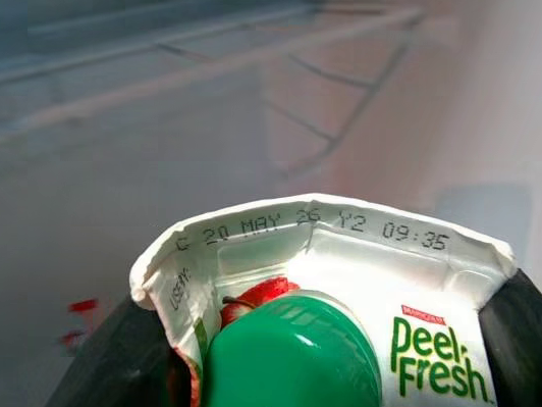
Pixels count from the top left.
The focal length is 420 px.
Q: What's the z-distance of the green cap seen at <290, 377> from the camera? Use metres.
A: roughly 0.06 m
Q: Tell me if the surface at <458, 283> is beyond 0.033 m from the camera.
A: yep
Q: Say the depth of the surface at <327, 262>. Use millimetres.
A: roughly 81 mm
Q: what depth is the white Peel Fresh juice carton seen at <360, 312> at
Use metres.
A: roughly 0.07 m
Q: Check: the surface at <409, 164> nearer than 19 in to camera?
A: yep
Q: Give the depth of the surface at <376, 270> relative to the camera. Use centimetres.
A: roughly 8 cm
